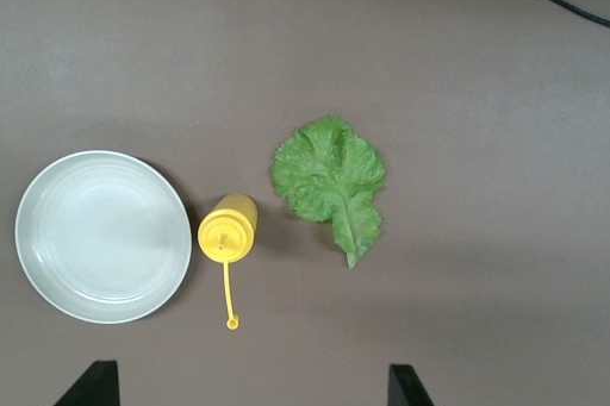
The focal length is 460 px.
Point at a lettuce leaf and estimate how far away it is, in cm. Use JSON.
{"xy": [328, 174], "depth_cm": 51.2}
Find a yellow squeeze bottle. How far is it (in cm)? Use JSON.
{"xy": [228, 229], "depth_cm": 38.2}
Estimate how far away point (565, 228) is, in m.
0.534
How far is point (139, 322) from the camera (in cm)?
55.3
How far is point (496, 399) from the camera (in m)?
0.564
